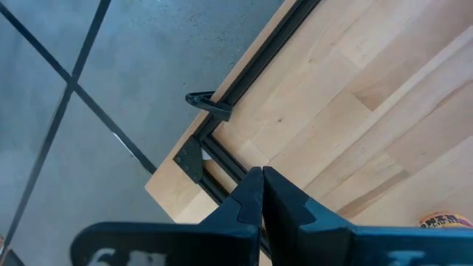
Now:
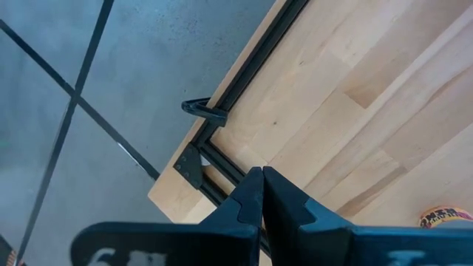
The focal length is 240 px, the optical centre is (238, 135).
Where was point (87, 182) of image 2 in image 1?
[80, 170]
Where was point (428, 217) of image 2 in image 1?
[428, 222]
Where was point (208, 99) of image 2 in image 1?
[213, 92]
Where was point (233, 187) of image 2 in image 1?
[234, 183]
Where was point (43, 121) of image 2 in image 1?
[37, 107]
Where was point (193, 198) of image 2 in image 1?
[191, 192]
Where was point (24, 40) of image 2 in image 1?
[20, 22]
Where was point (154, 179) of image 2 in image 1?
[149, 170]
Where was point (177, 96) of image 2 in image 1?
[177, 89]
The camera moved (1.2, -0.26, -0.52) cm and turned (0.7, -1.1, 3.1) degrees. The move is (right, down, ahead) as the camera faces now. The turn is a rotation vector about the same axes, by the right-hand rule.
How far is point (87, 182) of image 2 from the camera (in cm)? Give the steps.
Match in image 1: (80, 170)
Lens distortion: small
Without the rotation = (80, 170) rotated by (-0.7, 1.1, -3.1) degrees = (88, 181)
Parallax in x = 88 - 87 = 1 px, too small to triangulate
Depth ≈ 189.2 cm
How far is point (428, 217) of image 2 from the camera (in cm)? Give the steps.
Match in image 1: (428, 222)
Lens distortion: small
Without the rotation = (428, 222) rotated by (-0.7, 1.1, -3.1) degrees = (441, 216)
Parallax in x = 441 - 428 = 13 px
Pixels from centre = 441 - 238 = 203 px
Depth = (focal length * move right - pixels from centre * move ahead) / parallax = (240 * 1.2 - 203 * (-0.52)) / 13 = (288 - (-105.56)) / 13 = 393.56 / 13 = 30.3 cm
